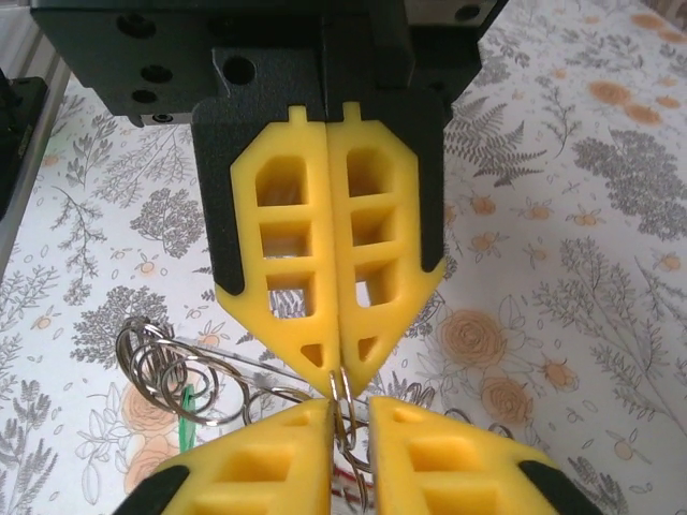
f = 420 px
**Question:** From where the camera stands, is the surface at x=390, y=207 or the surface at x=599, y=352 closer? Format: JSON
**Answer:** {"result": "surface at x=390, y=207"}

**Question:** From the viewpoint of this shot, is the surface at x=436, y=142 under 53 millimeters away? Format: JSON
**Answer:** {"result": false}

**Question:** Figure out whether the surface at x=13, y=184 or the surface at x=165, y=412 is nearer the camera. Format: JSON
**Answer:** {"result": "surface at x=165, y=412"}

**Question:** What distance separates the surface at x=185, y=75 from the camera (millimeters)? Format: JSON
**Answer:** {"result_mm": 96}

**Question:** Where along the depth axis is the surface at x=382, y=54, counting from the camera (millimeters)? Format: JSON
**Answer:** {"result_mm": 87}

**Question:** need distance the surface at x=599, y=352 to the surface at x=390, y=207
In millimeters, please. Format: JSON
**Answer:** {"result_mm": 236}

